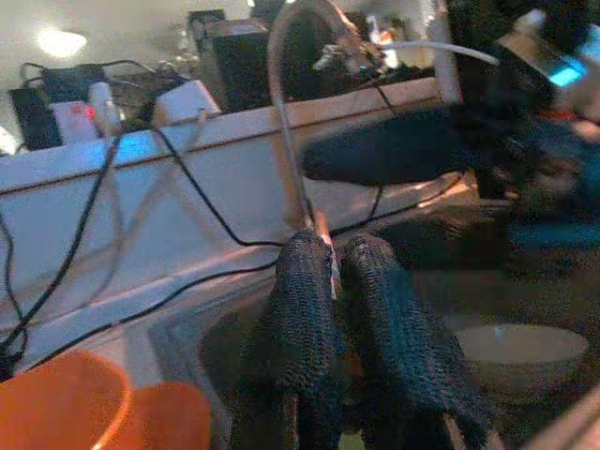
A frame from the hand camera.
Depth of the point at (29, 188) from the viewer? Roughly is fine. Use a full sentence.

Seen from the camera, the point at (29, 188) lies at a depth of 0.44 meters.

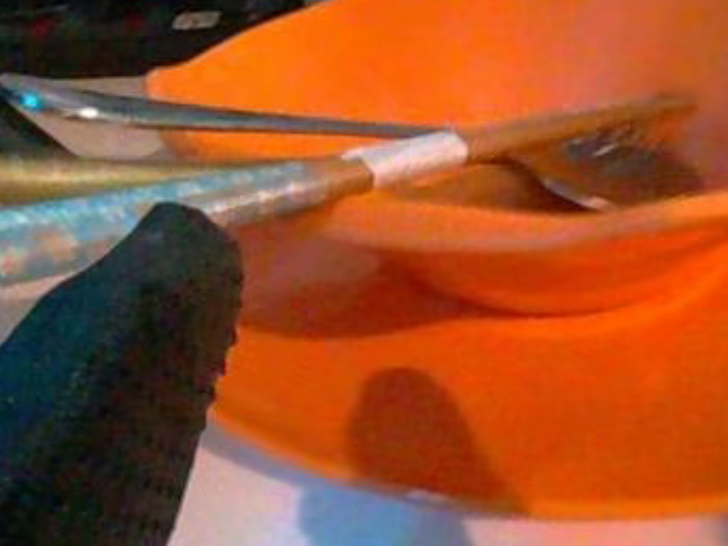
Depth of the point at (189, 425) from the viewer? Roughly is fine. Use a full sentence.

Seen from the camera, the point at (189, 425) lies at a depth of 0.09 meters.

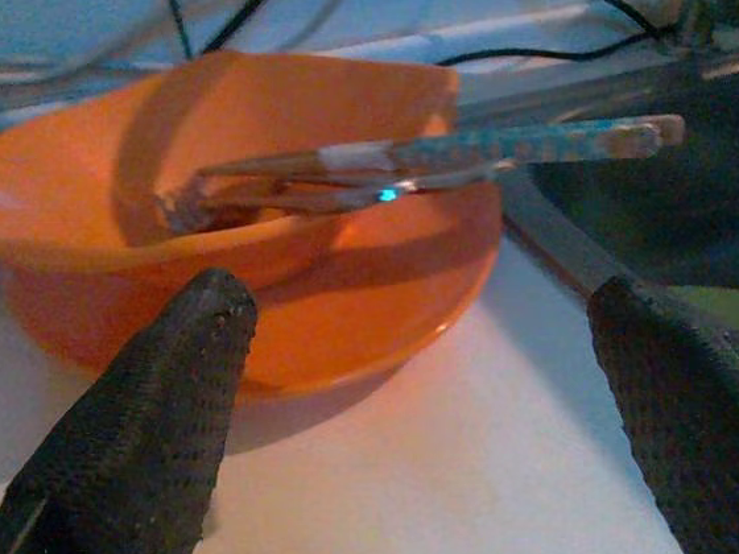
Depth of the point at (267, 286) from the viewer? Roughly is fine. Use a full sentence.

Seen from the camera, the point at (267, 286) lies at a depth of 0.21 meters.

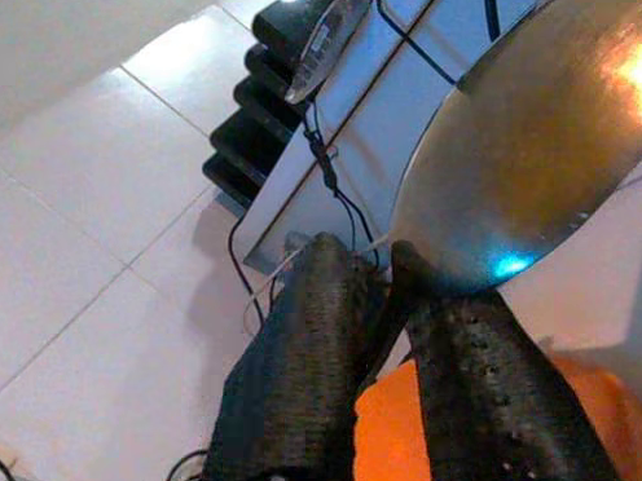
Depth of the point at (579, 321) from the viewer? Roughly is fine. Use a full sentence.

Seen from the camera, the point at (579, 321) lies at a depth of 0.31 meters.

